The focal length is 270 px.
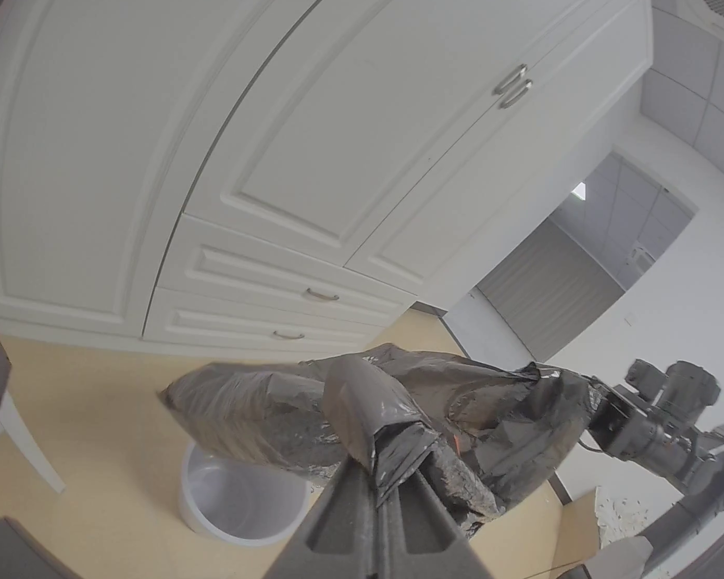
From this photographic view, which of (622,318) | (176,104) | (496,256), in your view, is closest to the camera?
(176,104)

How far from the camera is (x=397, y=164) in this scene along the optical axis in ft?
1.773

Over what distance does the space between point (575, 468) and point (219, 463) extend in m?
2.364

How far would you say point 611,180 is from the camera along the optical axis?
261.4 centimetres

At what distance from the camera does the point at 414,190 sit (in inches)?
24.25

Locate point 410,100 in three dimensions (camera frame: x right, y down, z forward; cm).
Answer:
(8.5, -35.4, 44.2)

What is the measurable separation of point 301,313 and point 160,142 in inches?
21.60

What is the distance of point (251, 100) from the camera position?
0.344 meters

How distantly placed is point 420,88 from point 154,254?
0.579 metres

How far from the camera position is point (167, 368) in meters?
0.623

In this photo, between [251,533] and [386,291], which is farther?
[386,291]

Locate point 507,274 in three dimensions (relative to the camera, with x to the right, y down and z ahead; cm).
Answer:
(296.4, -33.9, 509.5)

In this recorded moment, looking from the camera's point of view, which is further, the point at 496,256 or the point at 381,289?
the point at 496,256

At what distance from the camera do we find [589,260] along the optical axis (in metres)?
4.479

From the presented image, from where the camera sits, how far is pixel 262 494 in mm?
477

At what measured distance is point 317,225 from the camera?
1.883ft

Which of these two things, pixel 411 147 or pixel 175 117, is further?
pixel 411 147

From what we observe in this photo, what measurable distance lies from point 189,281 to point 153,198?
19.9 centimetres

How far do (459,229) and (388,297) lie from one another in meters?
0.317

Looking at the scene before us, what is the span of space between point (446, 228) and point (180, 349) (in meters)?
0.827

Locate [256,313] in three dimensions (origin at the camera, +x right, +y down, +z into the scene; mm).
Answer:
(-279, 61, 687)

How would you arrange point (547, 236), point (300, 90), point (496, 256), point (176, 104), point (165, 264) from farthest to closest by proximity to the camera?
point (547, 236), point (496, 256), point (165, 264), point (300, 90), point (176, 104)

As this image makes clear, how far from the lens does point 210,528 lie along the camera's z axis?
0.876 feet
